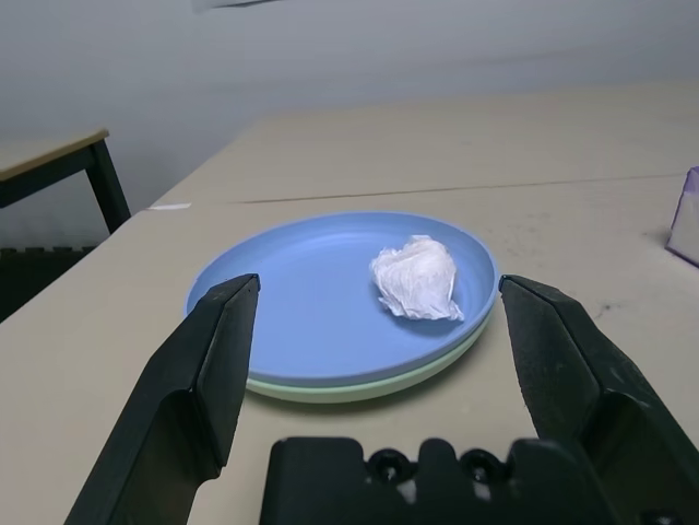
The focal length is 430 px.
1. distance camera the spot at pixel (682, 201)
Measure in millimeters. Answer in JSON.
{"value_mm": 305}
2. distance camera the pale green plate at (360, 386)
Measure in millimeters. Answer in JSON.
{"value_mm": 203}
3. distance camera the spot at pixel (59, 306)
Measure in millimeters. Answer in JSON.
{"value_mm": 349}
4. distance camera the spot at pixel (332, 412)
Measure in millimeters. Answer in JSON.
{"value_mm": 220}
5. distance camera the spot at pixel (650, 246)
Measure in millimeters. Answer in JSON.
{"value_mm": 332}
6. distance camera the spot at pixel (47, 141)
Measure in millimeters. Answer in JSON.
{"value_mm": 1116}
